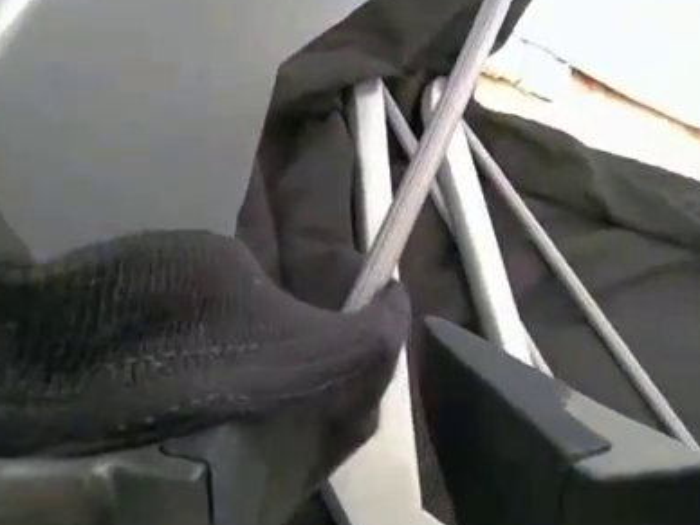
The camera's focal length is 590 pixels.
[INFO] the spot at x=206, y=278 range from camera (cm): 8.5
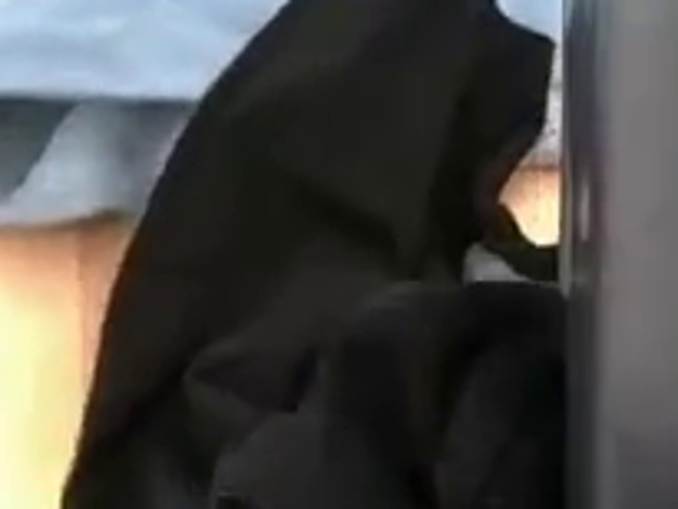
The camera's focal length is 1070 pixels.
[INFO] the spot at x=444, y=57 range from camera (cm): 47.2
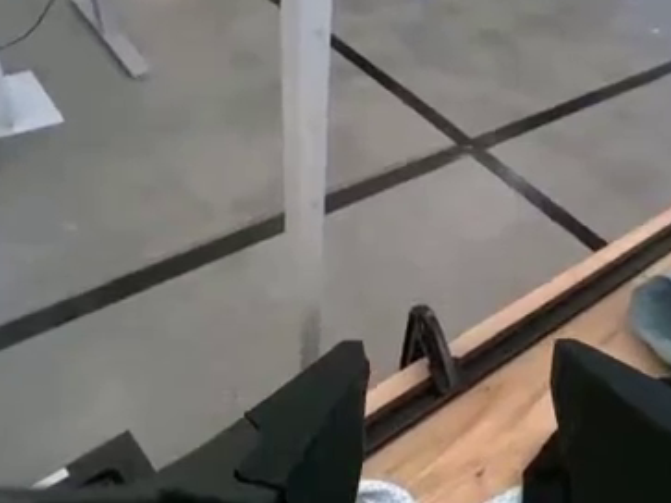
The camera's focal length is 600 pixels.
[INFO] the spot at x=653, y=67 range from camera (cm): 292.7
